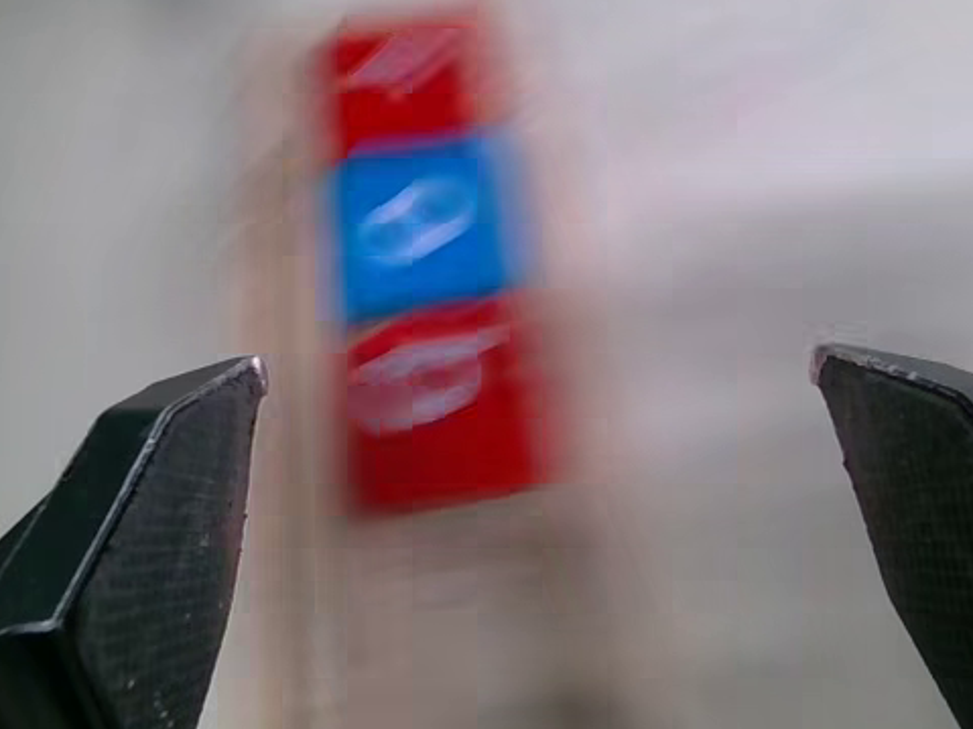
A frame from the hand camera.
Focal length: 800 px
Exceeds 60 mm in width: the blue block? (Y/N) N.
